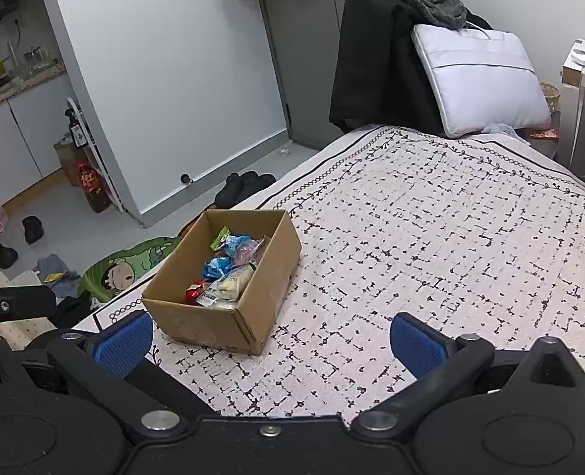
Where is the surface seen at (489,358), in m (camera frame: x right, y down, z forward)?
(0.050, 0.031, 0.080)

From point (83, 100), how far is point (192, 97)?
479 mm

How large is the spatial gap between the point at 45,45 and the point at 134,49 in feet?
5.344

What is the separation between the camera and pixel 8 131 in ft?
6.019

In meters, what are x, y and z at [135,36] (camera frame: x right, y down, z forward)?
(-0.614, -0.794, 1.214)

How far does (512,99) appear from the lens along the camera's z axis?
74.7 cm

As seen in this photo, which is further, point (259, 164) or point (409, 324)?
point (259, 164)

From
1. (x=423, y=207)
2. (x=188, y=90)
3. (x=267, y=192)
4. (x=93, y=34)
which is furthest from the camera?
(x=188, y=90)

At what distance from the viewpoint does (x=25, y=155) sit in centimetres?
198.5

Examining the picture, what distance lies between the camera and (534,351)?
0.250ft

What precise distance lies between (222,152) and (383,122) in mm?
1028

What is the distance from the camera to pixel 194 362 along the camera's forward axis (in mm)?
476

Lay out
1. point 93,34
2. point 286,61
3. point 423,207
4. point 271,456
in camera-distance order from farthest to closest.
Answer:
point 286,61, point 93,34, point 423,207, point 271,456

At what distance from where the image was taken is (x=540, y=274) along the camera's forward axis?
1.449ft

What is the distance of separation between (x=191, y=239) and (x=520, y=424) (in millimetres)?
549

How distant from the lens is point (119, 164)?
4.574ft

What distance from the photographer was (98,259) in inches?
57.06

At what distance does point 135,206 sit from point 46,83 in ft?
4.345

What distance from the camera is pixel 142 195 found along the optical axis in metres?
1.523

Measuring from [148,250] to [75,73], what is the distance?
2.603 ft

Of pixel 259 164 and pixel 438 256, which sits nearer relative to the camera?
pixel 438 256

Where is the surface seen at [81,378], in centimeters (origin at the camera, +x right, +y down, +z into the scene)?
(-4.4, 3.0, 6.5)

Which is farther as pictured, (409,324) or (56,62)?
(56,62)
